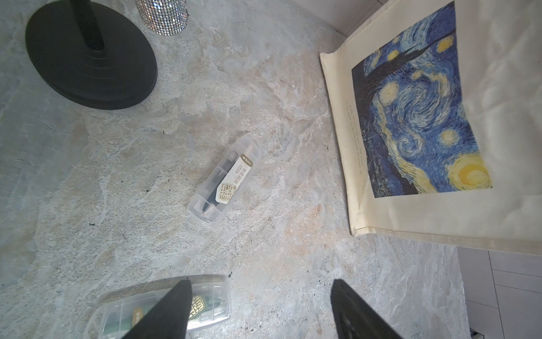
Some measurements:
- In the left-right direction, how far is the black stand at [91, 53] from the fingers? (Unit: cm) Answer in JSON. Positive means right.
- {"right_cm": -18}
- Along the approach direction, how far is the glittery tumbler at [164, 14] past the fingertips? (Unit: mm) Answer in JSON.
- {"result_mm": 123}
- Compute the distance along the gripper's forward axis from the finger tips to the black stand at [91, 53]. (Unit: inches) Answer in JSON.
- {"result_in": 7}
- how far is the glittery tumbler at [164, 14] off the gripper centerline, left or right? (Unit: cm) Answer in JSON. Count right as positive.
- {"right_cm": -8}
